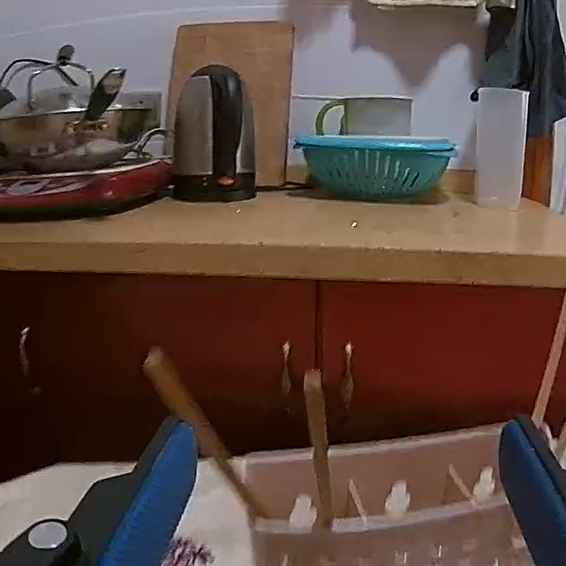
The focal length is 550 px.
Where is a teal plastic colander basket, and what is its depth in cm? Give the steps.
Pixel: (351, 167)
Edge pixels: (307, 165), (444, 171)
Apparent span = √((444 - 307)² + (171 - 165)²) = 137 px
Real span ≈ 22.9 cm
Distance from the camera = focal length × real span / apparent span = 550 × 22.9 / 137 = 91.9 cm
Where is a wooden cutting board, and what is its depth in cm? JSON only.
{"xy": [253, 48], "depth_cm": 101.7}
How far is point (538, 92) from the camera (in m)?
0.97
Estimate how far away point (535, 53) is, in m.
0.95
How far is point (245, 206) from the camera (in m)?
0.83
